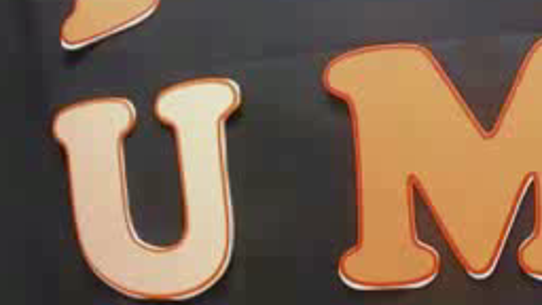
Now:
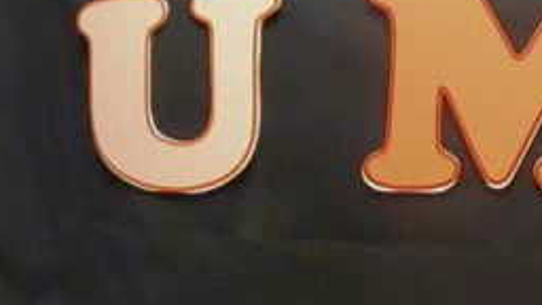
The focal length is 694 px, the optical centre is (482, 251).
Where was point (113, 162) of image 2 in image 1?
[100, 269]
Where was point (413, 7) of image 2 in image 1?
[372, 93]
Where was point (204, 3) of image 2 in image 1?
[167, 105]
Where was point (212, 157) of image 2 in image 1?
[192, 263]
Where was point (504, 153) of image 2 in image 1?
[484, 240]
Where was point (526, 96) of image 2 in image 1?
[500, 177]
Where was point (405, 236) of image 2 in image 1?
out of view
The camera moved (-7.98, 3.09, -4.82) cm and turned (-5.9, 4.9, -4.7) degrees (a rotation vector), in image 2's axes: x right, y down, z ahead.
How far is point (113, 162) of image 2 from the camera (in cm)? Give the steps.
Match in image 1: (100, 269)
Lens distortion: too large to triangulate
Depth by eye: about 80.7 cm
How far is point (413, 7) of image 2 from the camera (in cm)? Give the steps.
Match in image 1: (372, 93)
Lens distortion: too large to triangulate
Depth by eye: about 75.2 cm
